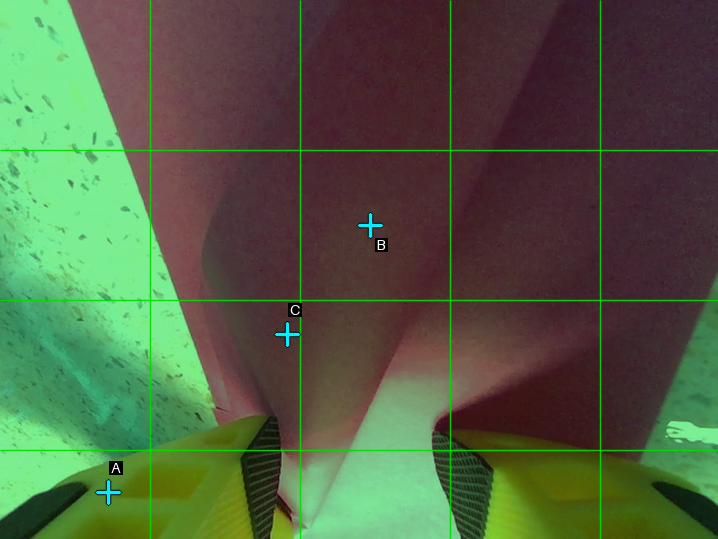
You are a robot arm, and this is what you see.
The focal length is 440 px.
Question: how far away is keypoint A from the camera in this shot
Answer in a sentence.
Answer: In this image, the depth of keypoint A is roughly 6.1 centimetres.

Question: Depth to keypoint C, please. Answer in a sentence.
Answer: The distance between the lens and keypoint C is 8.7 centimetres.

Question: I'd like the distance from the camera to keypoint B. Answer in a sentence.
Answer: The camera sees keypoint B at a depth of 6.8 centimetres.

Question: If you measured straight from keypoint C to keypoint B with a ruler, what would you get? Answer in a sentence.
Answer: As the crow flies, keypoint C to keypoint B is 3.2 centimetres.

